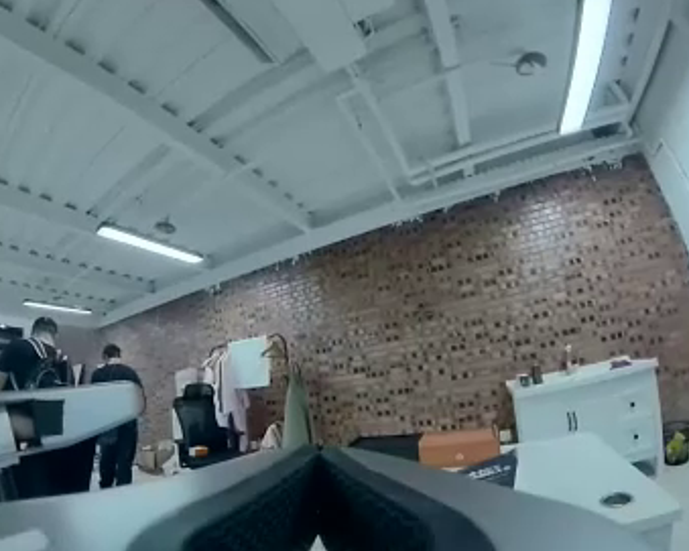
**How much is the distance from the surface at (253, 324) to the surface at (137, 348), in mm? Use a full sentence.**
The surface at (137, 348) lies at a distance from the surface at (253, 324) of about 2635 mm.

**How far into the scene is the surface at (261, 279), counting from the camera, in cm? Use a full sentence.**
The z-distance from the camera to the surface at (261, 279) is 349.5 cm.

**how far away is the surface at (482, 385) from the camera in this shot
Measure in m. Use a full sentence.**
In camera coordinates, the surface at (482, 385) has a depth of 2.277 m.

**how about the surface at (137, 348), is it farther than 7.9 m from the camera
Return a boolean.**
false

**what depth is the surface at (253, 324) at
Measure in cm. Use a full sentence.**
Measured from the camera, the surface at (253, 324) is 339.6 cm away.

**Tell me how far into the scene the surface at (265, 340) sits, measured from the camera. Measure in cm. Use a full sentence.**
In this image, the depth of the surface at (265, 340) is roughly 276.2 cm.

